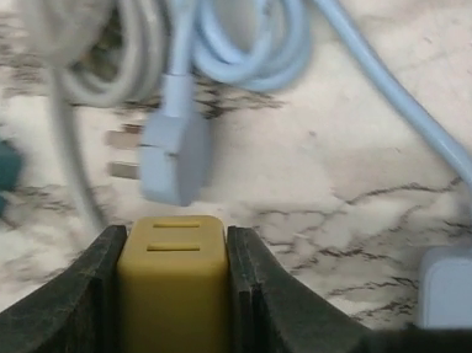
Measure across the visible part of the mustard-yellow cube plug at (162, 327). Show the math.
True size ~ 2.3 cm
Opposite edges: (119, 329), (229, 326)
Size in pixels = sqrt((229 - 119)**2 + (329 - 326)**2) = 110 px
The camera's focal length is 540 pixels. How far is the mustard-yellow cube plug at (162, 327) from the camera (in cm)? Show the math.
Depth = focal length * true size / size in pixels = 540 * 2.3 / 110 = 11.3 cm
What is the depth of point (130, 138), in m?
0.228
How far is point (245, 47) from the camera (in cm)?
20.2
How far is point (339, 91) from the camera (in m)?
0.203
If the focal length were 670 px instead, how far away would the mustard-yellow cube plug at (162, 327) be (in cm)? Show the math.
Depth = focal length * true size / size in pixels = 670 * 2.3 / 110 = 14.0 cm
